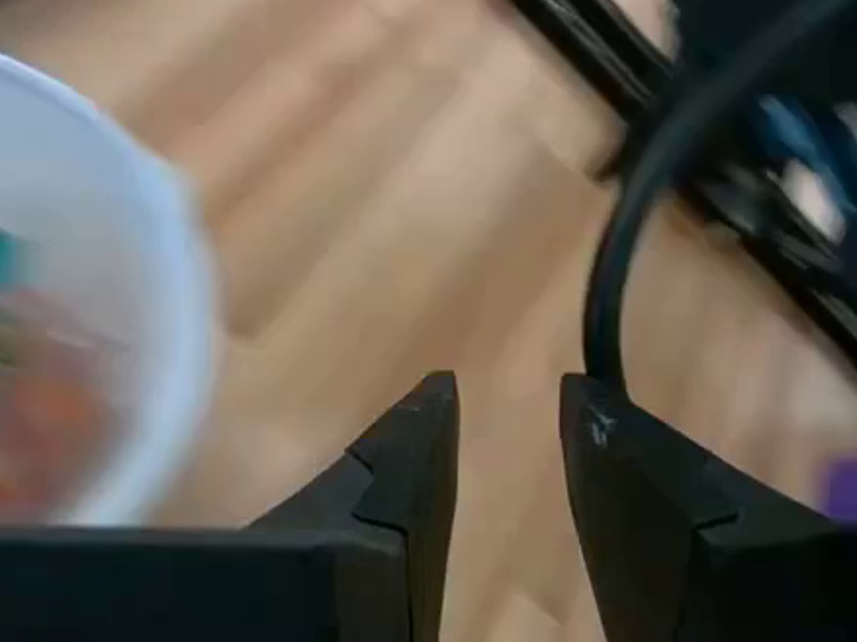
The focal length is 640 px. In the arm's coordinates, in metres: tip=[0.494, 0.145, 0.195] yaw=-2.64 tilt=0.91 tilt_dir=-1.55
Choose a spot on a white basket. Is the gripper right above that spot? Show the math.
White basket: at (124, 310)
Where the gripper would land: (241, 511)
Gap right in the image ~ -0.062 m
Gap up in the image ~ 0.051 m
Image right, in the arm's axes = (cos(yaw), sin(yaw)) = (cos(-2.64), sin(-2.64)) = (-0.877, -0.481)
Image up, in the arm's axes = (-sin(yaw), cos(yaw)) = (0.481, -0.877)
Move = gap right * image right + gap up * image up = -0.062 * (-0.877, -0.481) + 0.051 * (0.481, -0.877) = (0.079, -0.015) m
New position = tip + move = (0.494, 0.145) + (0.079, -0.015) = (0.573, 0.130) m
Length of the move = sqrt(0.079**2 + (-0.015)**2) = 0.080 m
Lined up (within 0.02 m)? 0.080 >= 0.02, so no
